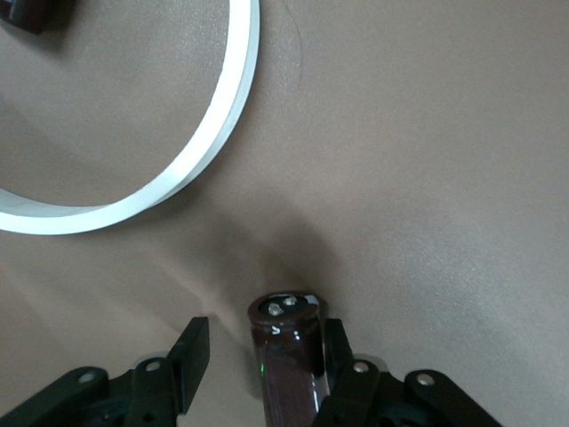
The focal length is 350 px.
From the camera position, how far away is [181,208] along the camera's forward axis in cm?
15.2

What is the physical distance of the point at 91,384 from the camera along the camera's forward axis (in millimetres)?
103

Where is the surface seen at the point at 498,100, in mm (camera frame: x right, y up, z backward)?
(86, 48, -140)

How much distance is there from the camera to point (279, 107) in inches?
5.61

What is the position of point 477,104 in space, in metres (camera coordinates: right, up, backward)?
(0.078, 0.046, -0.140)

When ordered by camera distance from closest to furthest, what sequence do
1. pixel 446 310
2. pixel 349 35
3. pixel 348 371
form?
1. pixel 348 371
2. pixel 349 35
3. pixel 446 310

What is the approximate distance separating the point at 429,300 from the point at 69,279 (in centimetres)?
16.8

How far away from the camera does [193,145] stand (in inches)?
4.89

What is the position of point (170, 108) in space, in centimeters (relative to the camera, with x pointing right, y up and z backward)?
(-4.9, 4.6, -14.4)

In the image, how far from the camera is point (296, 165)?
14.7 cm

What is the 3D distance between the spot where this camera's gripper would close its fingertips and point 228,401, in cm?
3.6

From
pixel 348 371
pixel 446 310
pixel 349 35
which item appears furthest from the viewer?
pixel 446 310

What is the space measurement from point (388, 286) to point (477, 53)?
4.07 inches

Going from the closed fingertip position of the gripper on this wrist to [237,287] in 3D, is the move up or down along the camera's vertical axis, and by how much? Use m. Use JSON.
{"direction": "up", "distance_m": 0.030}

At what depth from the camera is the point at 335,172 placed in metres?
0.15

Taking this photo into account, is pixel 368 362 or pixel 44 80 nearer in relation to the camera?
pixel 368 362

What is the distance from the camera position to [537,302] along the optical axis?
15.6cm

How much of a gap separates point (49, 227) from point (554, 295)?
21.9cm

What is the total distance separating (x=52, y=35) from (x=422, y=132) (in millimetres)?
157

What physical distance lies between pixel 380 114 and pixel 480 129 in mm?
42

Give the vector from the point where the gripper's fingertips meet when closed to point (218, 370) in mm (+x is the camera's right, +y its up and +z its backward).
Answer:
(-23, -12, -3)

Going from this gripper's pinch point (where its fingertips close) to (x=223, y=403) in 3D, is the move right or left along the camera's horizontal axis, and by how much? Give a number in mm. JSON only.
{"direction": "left", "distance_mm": 22}

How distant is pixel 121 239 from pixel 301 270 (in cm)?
8.3

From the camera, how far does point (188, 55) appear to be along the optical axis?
0.14 metres

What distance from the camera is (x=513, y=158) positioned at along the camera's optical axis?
144mm

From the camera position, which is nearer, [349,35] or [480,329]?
[349,35]

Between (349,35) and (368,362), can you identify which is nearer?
(368,362)
